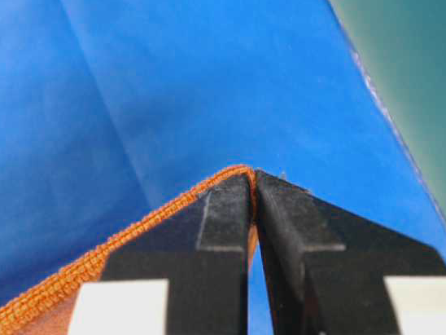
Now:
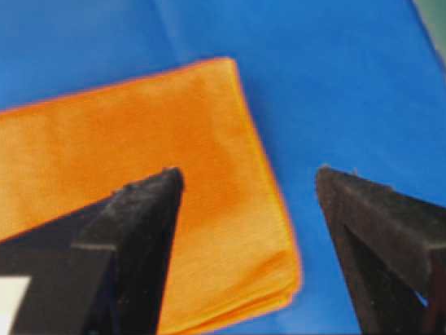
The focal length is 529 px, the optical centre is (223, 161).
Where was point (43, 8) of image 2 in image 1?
out of view
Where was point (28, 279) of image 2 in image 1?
on the gripper
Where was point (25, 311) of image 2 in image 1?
on the gripper
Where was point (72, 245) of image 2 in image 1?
on the gripper
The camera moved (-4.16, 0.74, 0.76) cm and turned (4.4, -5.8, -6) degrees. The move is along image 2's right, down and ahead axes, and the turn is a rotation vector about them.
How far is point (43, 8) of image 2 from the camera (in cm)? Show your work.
Same point in image 1: out of view, so can't triangulate
Depth by eye ≈ 32.5 cm
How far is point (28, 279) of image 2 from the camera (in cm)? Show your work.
Same point in image 1: it moves with the camera, so can't triangulate
Depth by eye ≈ 7.6 cm
